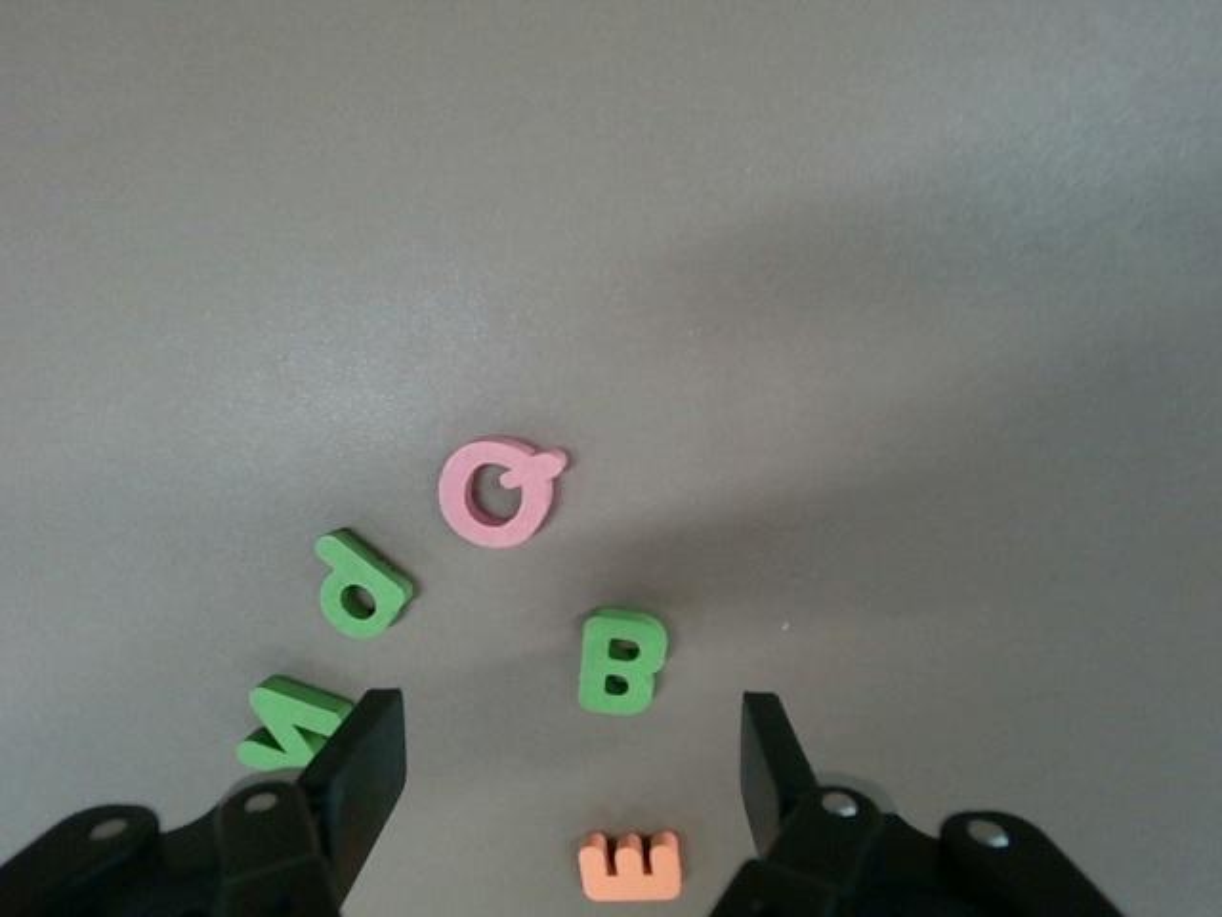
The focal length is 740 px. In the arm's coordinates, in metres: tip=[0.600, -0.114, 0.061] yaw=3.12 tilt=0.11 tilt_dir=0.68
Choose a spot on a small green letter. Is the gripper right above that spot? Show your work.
Small green letter: pixel (621, 640)
Where the gripper would land: (598, 643)
Gap right in the image ≈ 0.006 m
Gap up in the image ≈ -0.002 m
Image right, in the arm's axes = (cos(yaw), sin(yaw)) = (cos(3.12), sin(3.12)) = (-1.000, 0.022)
Image up, in the arm's axes = (-sin(yaw), cos(yaw)) = (-0.022, -1.000)
Move = gap right · image right + gap up · image up = 0.006 · (-1.000, 0.022) + (-0.002) · (-0.022, -1.000) = (-0.006, 0.002) m
Target = tip + move = (0.600, -0.114) + (-0.006, 0.002) = (0.594, -0.112) m
Length of the move = √((-0.006)² + 0.002²) = 0.006 m
Lined up (within 0.02 m)? 0.006 < 0.02, so yes
